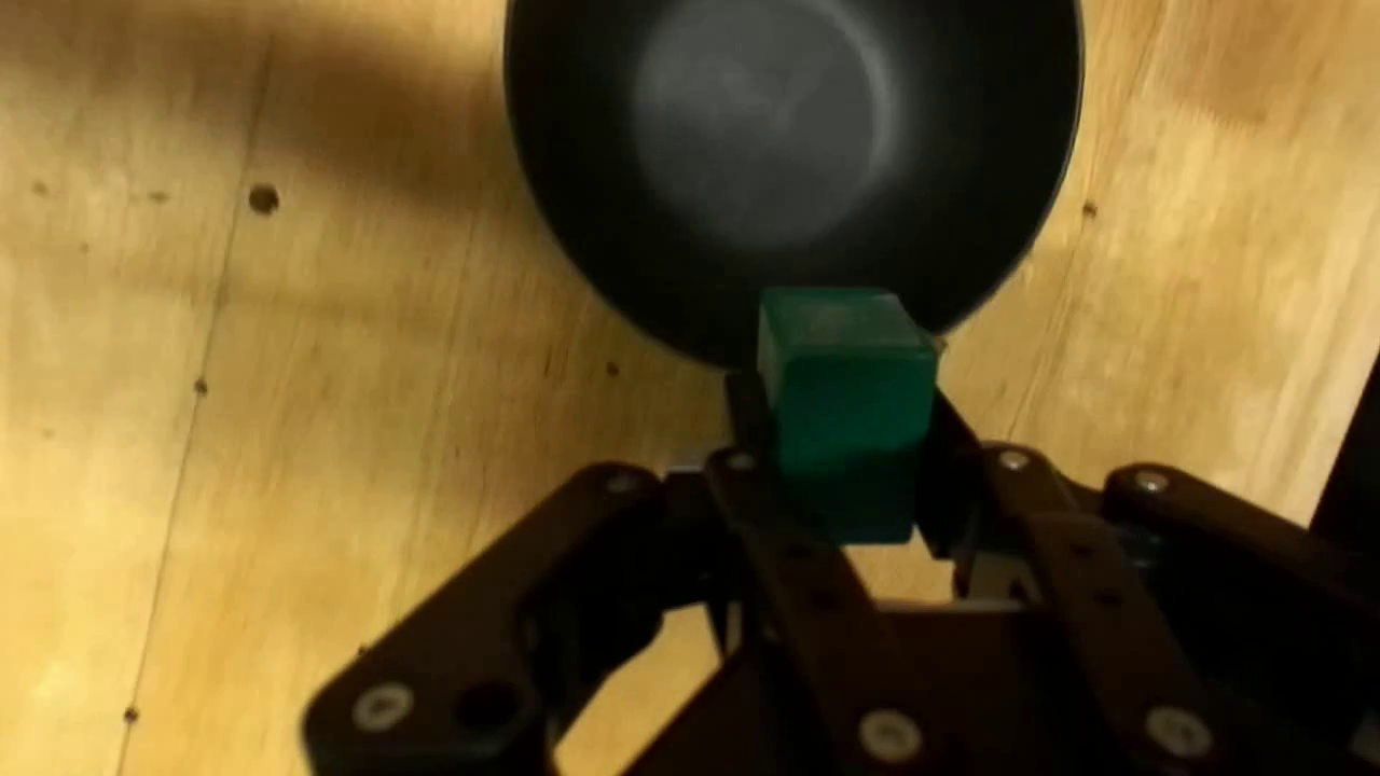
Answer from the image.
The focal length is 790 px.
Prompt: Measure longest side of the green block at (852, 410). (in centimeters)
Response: 5 cm

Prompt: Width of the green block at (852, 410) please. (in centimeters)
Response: 3 cm

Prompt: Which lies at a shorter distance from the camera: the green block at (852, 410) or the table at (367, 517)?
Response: the green block

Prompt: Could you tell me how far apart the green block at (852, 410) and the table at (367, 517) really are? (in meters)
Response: 0.22 m

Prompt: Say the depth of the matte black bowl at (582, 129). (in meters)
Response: 0.27 m

